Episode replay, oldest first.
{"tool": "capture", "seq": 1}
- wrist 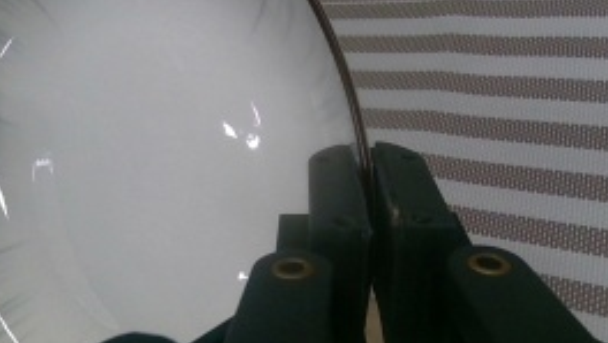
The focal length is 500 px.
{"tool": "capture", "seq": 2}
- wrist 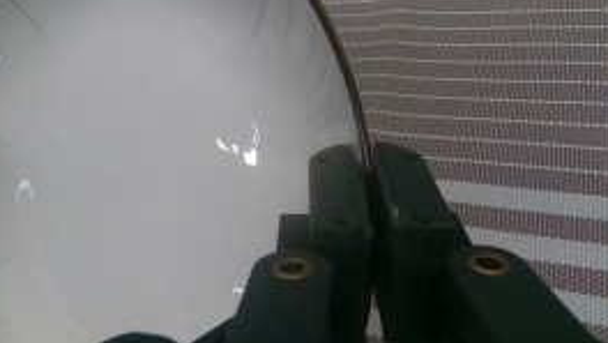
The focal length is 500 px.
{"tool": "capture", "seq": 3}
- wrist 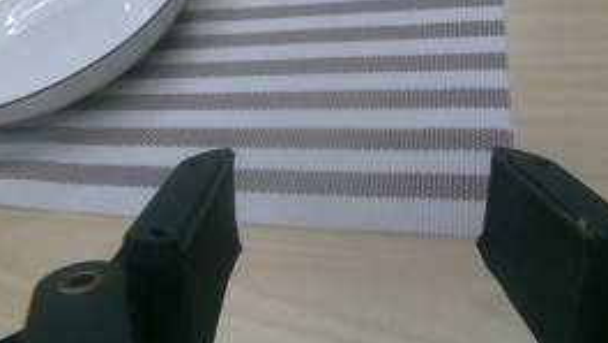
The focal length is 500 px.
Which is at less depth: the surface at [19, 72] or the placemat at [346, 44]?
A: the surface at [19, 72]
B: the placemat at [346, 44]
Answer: B: the placemat at [346, 44]
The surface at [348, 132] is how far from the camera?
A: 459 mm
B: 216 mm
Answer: B: 216 mm
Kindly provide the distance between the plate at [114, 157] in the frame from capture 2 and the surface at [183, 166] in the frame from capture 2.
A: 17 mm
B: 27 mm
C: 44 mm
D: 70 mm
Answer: B: 27 mm
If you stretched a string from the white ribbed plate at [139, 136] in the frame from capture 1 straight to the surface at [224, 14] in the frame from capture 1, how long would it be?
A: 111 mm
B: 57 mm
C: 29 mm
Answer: B: 57 mm
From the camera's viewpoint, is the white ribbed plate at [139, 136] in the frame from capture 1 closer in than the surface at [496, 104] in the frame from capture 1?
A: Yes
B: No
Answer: A: Yes
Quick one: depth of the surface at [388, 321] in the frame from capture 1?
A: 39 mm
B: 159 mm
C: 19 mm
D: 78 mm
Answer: D: 78 mm
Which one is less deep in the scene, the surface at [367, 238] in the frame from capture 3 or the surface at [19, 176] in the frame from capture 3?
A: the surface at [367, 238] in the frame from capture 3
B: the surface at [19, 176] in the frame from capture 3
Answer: A: the surface at [367, 238] in the frame from capture 3
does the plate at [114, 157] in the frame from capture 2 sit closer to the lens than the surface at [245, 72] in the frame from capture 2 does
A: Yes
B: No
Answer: B: No
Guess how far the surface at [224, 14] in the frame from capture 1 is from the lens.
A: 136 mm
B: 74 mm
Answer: A: 136 mm
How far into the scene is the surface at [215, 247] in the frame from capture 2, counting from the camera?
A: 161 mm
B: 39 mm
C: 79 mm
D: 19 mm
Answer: A: 161 mm
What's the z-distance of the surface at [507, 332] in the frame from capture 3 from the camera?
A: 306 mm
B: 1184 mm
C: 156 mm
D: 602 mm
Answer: C: 156 mm
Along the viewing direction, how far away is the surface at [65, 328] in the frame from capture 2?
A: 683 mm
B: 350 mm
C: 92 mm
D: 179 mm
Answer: D: 179 mm
